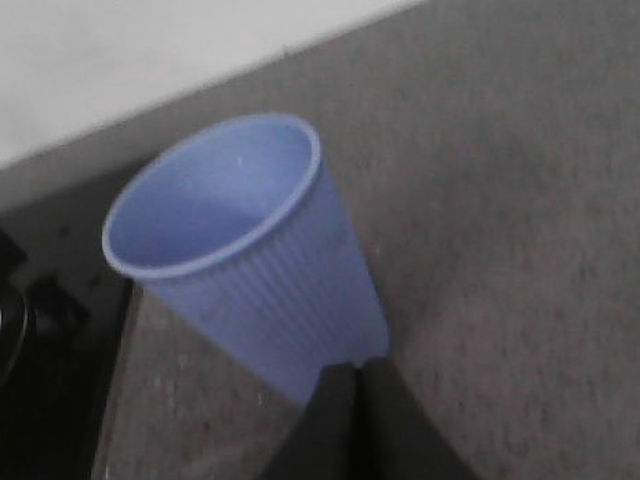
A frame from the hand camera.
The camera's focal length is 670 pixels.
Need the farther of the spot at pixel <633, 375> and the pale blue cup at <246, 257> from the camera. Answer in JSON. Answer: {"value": "spot at pixel <633, 375>"}
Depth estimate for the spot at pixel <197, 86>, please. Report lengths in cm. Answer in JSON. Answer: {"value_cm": 58.4}
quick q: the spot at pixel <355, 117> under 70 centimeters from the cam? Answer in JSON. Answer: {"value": true}
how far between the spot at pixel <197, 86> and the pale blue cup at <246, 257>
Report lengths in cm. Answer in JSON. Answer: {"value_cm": 41.3}
